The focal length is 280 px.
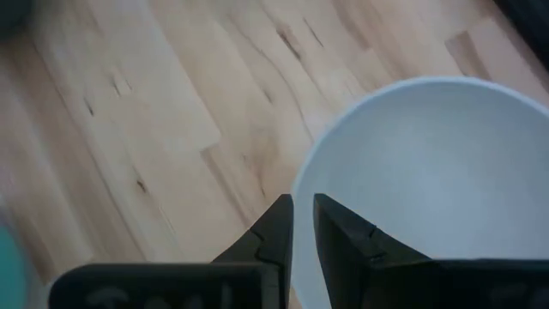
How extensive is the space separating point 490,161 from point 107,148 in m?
0.272

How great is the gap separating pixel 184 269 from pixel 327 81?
197mm

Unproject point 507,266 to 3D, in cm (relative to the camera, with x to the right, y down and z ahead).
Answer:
(3.0, 1.4, 3.5)

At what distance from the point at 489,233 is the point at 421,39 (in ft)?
0.477

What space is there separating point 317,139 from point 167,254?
0.140m

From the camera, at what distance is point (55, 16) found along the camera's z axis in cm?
23.1

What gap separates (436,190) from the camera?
191mm

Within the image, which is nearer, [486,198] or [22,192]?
[486,198]

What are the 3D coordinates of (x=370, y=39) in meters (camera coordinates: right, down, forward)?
(0.072, -0.089, 0.212)

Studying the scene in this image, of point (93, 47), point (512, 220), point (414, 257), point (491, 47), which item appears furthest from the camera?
point (93, 47)

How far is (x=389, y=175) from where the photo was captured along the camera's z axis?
0.638 ft

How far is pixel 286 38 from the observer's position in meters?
0.217

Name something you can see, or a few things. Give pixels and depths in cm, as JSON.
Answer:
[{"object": "white bowl", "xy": [429, 172], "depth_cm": 19.1}]

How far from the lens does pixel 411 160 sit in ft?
0.631

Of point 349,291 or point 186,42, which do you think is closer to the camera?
point 349,291

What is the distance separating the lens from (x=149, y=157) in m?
0.214

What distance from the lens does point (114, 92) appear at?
0.727 feet

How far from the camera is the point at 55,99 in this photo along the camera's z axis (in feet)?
0.735
